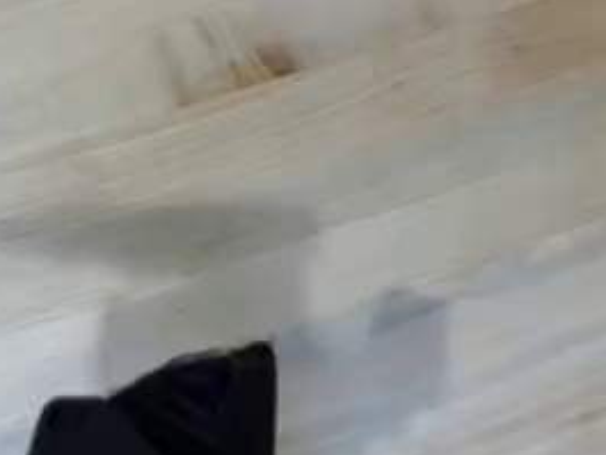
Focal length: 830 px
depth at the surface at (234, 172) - 47.9 cm
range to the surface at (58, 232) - 45.9 cm
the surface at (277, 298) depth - 48.0 cm
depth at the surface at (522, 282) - 50.7 cm
